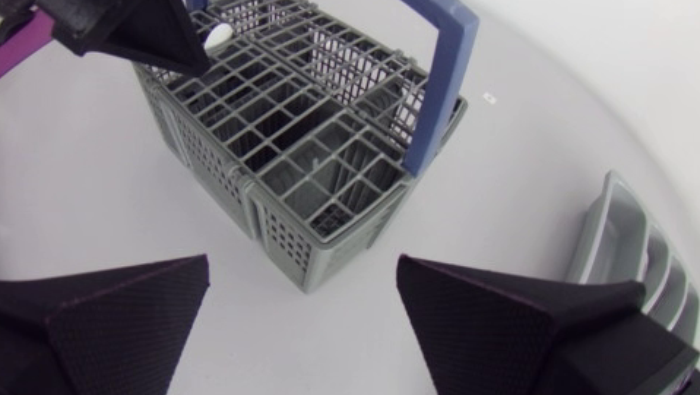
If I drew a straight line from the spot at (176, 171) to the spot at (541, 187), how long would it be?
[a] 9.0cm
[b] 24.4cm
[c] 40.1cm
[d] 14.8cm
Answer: c
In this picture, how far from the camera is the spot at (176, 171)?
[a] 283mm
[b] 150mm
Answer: a
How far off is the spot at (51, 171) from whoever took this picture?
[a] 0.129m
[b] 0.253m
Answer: b
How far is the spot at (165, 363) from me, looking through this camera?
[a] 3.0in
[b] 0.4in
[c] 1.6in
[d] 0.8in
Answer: a
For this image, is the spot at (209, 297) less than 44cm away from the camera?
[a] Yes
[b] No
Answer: a
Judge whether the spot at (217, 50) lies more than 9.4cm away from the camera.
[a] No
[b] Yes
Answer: b
